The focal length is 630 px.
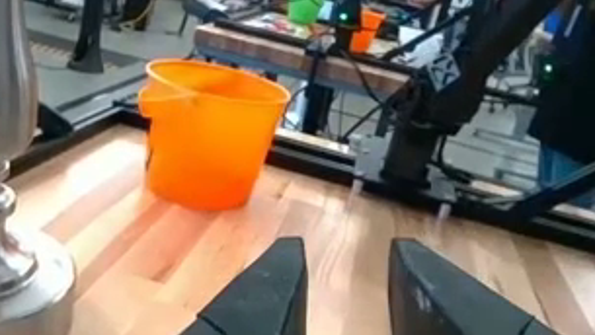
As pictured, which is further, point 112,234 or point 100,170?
point 100,170

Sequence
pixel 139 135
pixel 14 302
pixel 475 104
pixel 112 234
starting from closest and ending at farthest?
pixel 14 302, pixel 112 234, pixel 475 104, pixel 139 135

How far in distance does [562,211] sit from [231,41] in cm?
128.4

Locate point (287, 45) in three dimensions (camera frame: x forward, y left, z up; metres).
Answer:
(1.945, 0.030, 0.376)

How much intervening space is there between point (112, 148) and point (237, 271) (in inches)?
11.38

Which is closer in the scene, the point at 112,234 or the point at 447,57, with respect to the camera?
the point at 112,234

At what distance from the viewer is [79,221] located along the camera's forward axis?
547 mm

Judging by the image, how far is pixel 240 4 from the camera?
2.540m

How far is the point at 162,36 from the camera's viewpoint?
5.909m

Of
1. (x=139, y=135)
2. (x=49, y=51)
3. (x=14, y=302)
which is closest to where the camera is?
(x=14, y=302)

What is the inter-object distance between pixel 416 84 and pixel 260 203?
0.779 feet

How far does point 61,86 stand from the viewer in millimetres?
4264

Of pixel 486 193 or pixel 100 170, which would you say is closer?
pixel 100 170

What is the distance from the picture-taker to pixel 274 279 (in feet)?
0.285

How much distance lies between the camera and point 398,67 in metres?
2.120

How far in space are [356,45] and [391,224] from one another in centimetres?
157.0

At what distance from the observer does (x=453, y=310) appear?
78mm

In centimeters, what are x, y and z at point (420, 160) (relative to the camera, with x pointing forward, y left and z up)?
(78.7, -15.2, 0.9)

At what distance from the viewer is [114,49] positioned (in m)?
5.347

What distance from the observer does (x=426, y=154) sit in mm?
784

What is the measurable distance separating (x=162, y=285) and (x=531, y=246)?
0.469 metres

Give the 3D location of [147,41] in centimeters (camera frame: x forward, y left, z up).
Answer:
(565.2, 134.8, 113.0)

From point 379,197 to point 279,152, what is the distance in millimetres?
143
